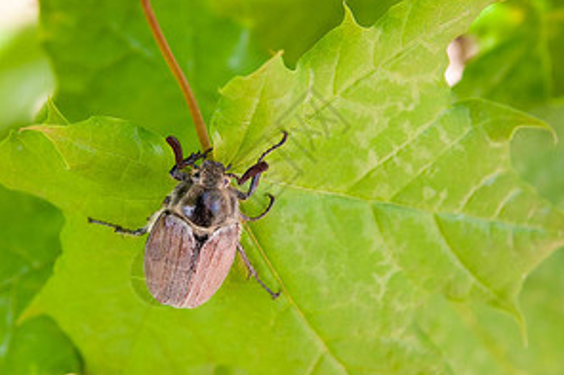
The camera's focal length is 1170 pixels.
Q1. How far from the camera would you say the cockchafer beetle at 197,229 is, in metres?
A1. About 0.188 m.

